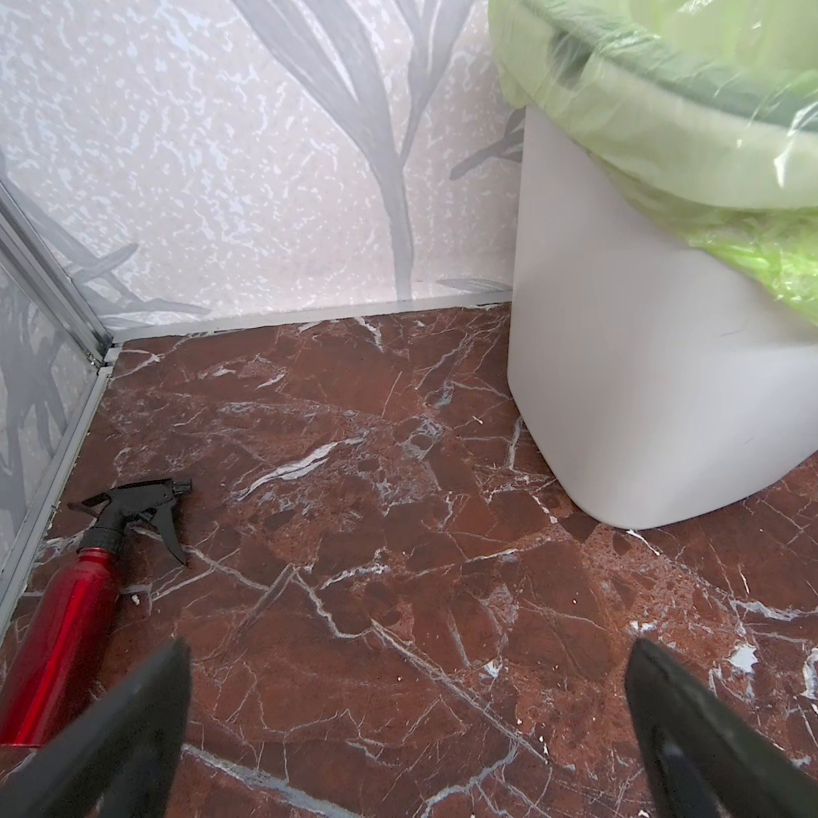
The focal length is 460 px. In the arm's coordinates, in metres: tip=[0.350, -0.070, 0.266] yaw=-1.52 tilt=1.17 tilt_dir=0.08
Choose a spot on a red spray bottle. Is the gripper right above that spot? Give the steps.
Red spray bottle: at (57, 662)
Where the gripper would land: (428, 774)
Error right in the picture ~ -0.244 m
Error up in the picture ~ 0.055 m
Picture right, in the arm's axes = (cos(yaw), sin(yaw)) = (cos(-1.52), sin(-1.52)) = (0.051, -0.999)
Picture up, in the arm's axes = (-sin(yaw), cos(yaw)) = (0.999, 0.051)
Move = error right * picture right + error up * picture up = -0.244 * (0.051, -0.999) + 0.055 * (0.999, 0.051) = (0.043, 0.247) m
Target = tip + move = (0.350, -0.070) + (0.043, 0.247) = (0.393, 0.177) m
Distance to move = sqrt(0.043**2 + 0.247**2) = 0.251 m
Lined up (within 0.02 m)? 0.251 >= 0.02, so no
